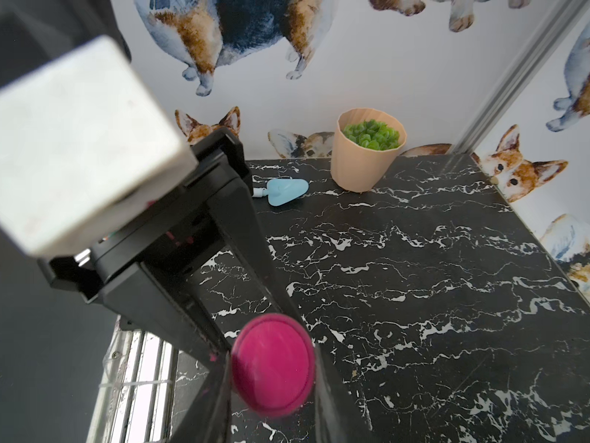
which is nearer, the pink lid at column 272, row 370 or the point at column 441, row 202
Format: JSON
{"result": "pink lid at column 272, row 370"}
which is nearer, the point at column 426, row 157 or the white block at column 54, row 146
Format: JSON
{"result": "white block at column 54, row 146"}
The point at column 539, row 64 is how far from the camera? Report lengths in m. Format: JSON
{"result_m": 0.54}
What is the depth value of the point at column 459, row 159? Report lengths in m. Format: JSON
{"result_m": 0.66}
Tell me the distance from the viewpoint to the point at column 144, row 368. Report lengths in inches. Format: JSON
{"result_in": 13}
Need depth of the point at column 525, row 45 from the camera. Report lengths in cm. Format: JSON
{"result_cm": 54}
